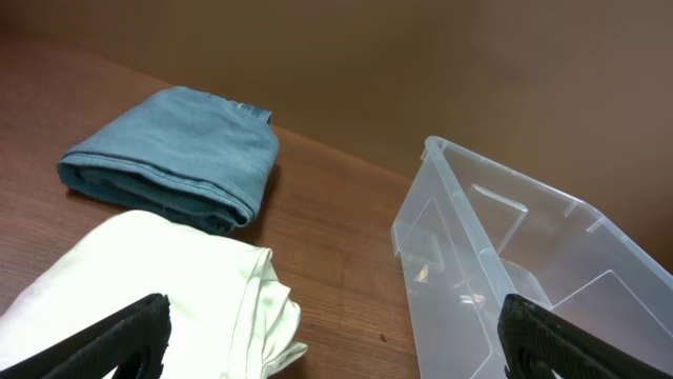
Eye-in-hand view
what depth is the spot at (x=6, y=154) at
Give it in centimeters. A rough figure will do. 31
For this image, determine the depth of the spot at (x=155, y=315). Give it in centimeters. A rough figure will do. 9
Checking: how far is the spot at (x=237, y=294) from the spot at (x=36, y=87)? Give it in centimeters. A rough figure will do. 41
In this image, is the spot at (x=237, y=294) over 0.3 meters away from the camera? No
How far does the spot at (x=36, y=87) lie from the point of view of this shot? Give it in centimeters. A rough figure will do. 41
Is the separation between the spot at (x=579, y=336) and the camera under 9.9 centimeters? Yes
